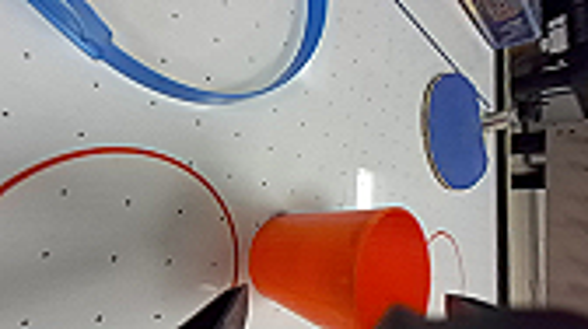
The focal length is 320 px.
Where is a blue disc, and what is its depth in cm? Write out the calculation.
Position in the image: (453, 120)
Opposite edges: (445, 74), (461, 185)
Size in pixels = √((461 − 445)² + (185 − 74)²) = 112 px
Physical size ≈ 13.6 cm
Distance from the camera = focal length × physical size ÷ size in pixels = 320 × 13.6 ÷ 112 = 38.9 cm
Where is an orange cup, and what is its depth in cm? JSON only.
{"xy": [341, 264], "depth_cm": 13.3}
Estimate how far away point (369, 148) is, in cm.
28.1
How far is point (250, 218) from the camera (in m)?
0.19
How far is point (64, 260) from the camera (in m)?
0.13
